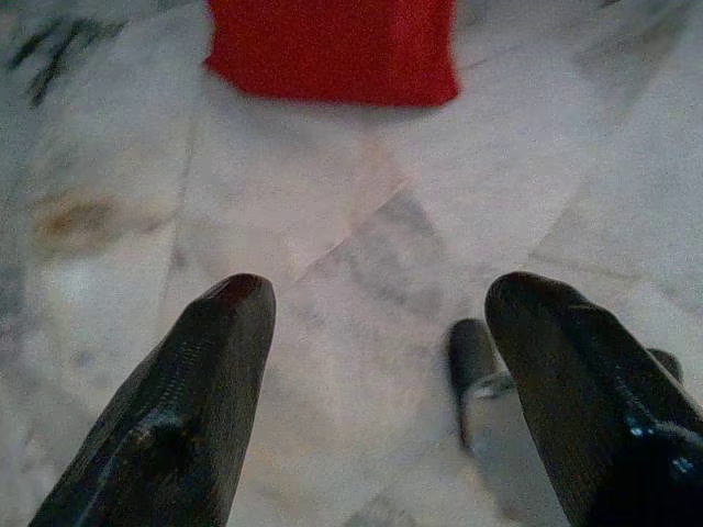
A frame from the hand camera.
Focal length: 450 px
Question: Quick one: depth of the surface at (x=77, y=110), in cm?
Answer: Maybe 80.2 cm.

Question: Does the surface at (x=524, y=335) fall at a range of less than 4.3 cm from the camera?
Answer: no

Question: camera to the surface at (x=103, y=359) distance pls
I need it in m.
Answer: Looks like 0.696 m.

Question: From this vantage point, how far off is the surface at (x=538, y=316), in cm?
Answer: Roughly 8.1 cm.

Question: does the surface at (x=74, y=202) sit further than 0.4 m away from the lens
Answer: yes

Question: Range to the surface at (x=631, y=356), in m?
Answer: Close to 0.063 m.

